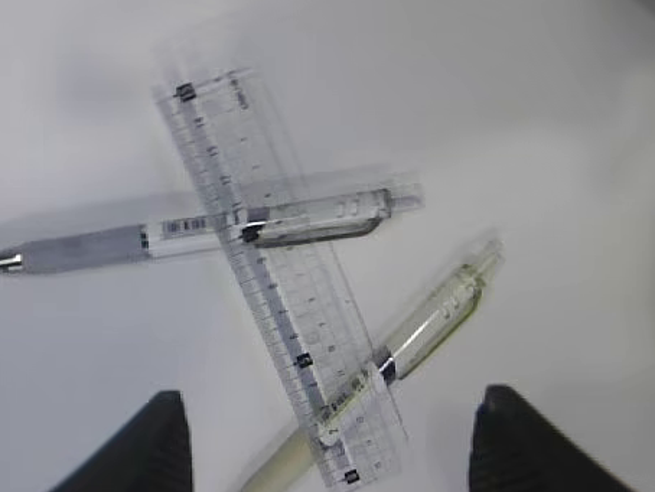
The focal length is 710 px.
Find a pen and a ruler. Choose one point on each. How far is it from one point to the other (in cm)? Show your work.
Pen: pixel (453, 300), depth: about 25.8 cm
Ruler: pixel (228, 136), depth: about 24.0 cm
Gap in the image plane: about 9.7 cm
Depth gap = 25.8 - 24.0 = 1.8 cm
Distance = sqrt(gap in the image plane^2 + depth gap^2) = sqrt(9.7^2 + 1.8^2) = 9.9 cm
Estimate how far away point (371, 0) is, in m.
0.237
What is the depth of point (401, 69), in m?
0.244
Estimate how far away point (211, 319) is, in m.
0.255
